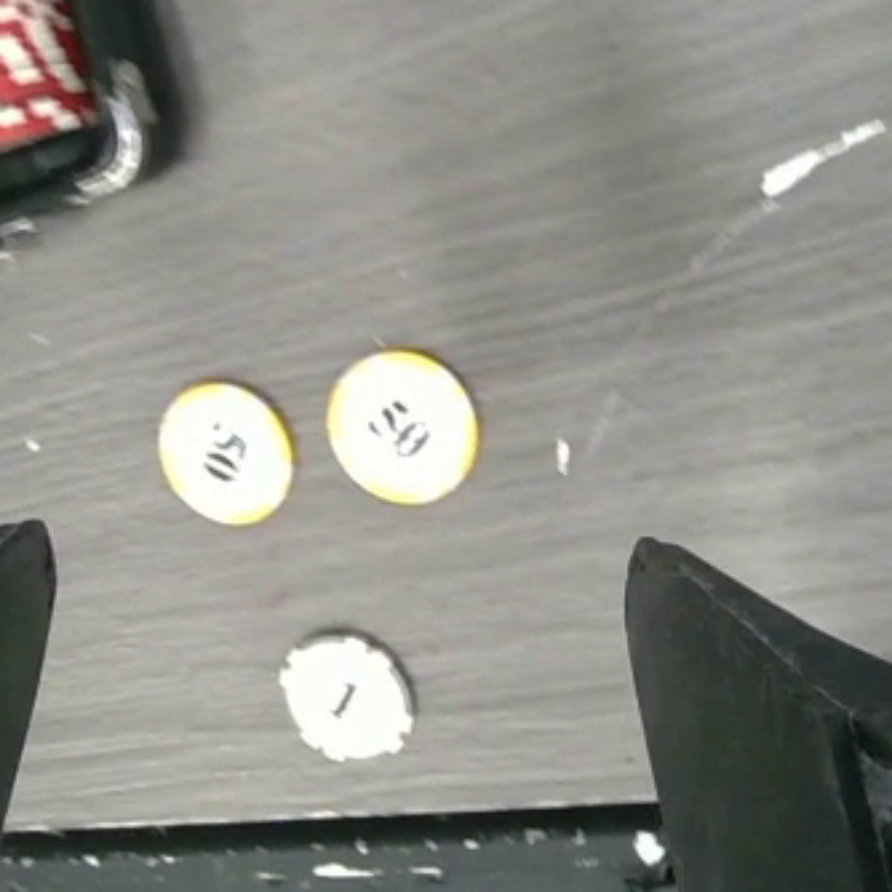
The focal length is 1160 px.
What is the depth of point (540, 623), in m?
0.301
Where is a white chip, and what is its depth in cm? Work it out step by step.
Position in the image: (351, 703)
Endpoints: (327, 633), (369, 757)
Span in the image = sqrt((369 - 327)^2 + (757 - 633)^2) = 131 px
Physical span: about 3.8 cm
Depth = focal length * physical span / span in the image = 1160 * 3.8 / 131 = 33.6 cm
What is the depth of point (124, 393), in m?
0.330
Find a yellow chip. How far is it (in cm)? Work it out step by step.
Position in the image: (399, 423)
Endpoints: (347, 371), (458, 482)
Span in the image = sqrt((458 - 347)^2 + (482 - 371)^2) = 157 px
Physical span: about 4.1 cm
Depth = focal length * physical span / span in the image = 1160 * 4.1 / 157 = 30.3 cm
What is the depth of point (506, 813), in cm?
32.3
